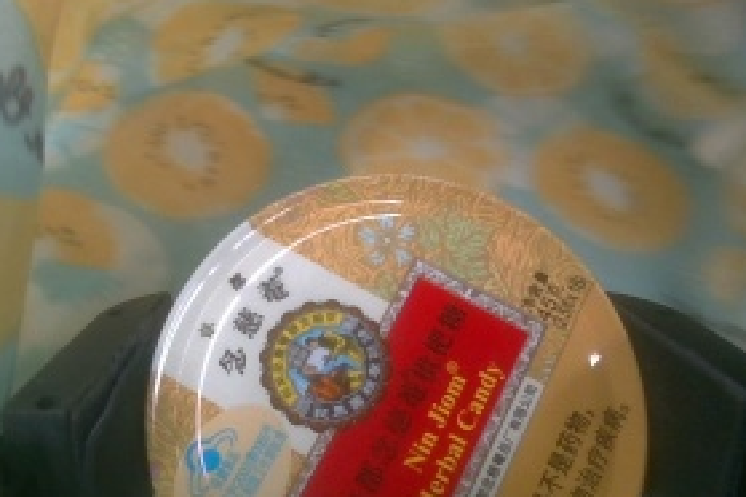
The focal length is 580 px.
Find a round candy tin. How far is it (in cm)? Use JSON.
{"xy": [399, 404], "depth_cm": 7.4}
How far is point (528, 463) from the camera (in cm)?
7.3
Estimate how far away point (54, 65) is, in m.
0.17
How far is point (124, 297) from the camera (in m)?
0.14
